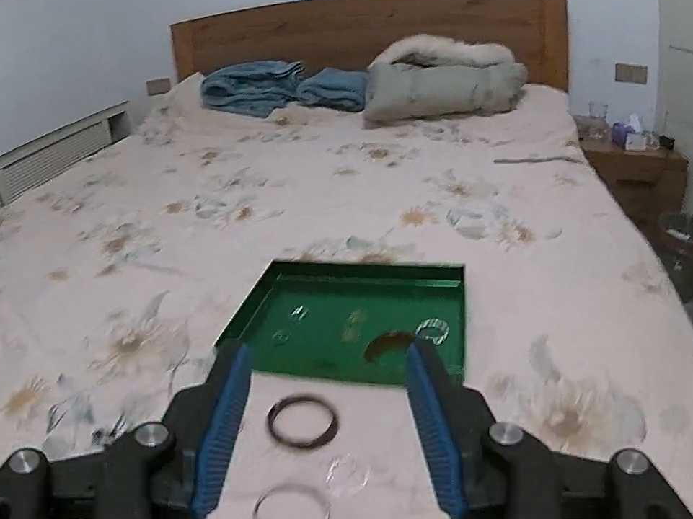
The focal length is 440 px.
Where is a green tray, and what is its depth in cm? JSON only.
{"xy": [308, 321], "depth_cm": 60.0}
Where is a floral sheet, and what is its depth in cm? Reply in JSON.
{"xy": [88, 301], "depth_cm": 67.8}
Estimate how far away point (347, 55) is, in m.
1.821
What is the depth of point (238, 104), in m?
1.679
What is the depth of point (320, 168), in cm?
115.8
